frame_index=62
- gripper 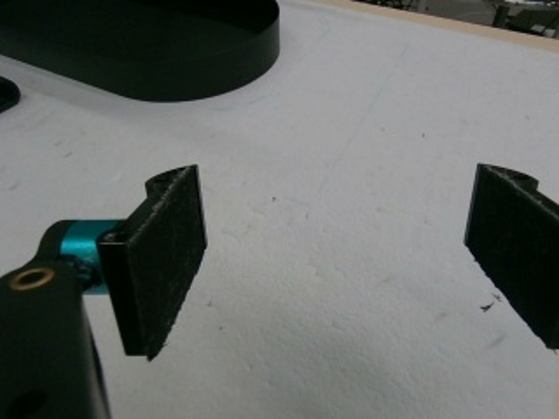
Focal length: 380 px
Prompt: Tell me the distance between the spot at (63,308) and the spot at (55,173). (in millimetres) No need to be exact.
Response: 188 millimeters.

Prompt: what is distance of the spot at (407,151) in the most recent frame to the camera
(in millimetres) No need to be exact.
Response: 224 millimeters.

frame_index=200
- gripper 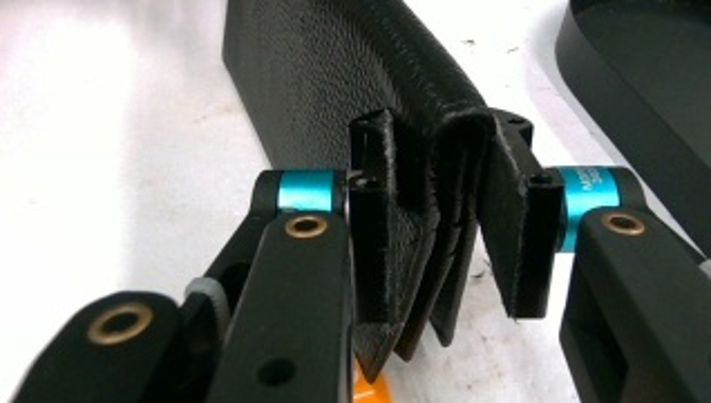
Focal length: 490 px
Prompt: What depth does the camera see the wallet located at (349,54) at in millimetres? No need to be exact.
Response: 129 millimeters.

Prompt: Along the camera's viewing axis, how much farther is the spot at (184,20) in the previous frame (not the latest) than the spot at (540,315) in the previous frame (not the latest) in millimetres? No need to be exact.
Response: 273 millimeters.

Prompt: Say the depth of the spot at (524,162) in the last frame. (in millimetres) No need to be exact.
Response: 87 millimeters.

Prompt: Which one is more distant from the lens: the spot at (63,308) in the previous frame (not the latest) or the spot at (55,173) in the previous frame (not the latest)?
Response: The spot at (55,173) in the previous frame (not the latest).

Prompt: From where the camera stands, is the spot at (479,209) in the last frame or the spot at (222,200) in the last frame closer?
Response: The spot at (479,209) in the last frame.

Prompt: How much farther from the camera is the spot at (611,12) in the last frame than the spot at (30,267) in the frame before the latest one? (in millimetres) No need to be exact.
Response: 203 millimeters.

